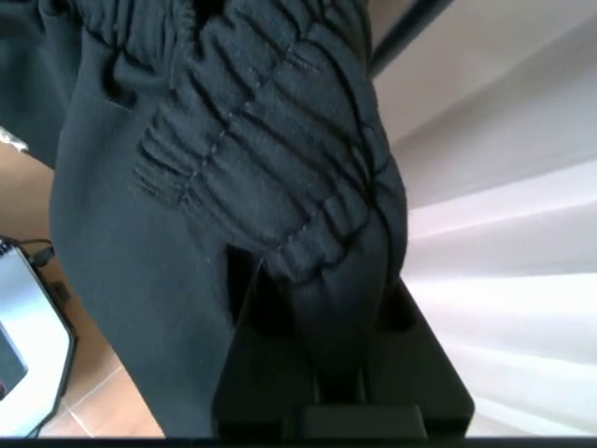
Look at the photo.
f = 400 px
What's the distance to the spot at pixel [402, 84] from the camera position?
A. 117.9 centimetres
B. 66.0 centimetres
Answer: B
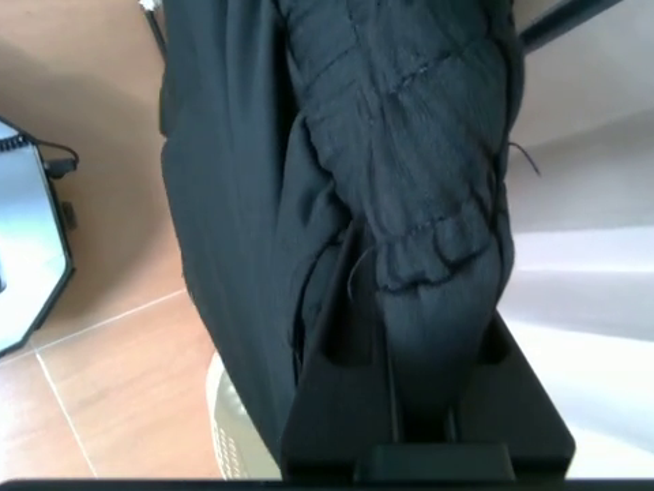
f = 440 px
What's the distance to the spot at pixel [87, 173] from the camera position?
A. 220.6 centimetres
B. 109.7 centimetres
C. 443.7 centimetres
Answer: B
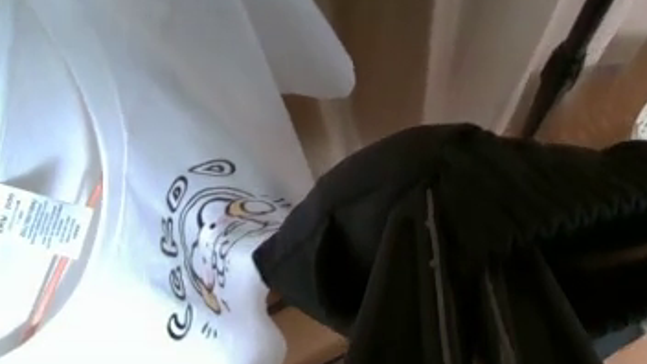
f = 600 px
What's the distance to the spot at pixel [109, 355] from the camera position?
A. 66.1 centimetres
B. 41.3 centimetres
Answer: B
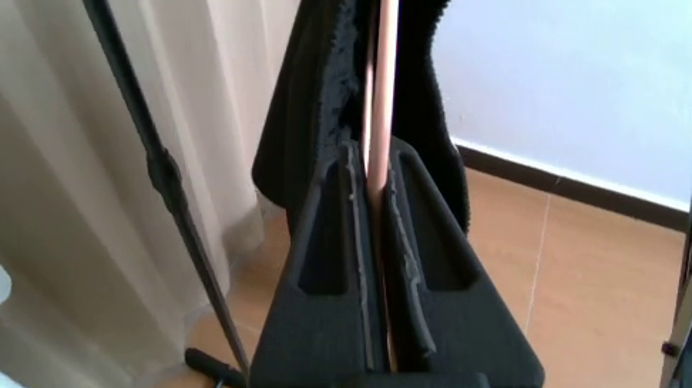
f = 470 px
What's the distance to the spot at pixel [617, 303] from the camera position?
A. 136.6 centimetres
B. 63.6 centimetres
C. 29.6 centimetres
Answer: A
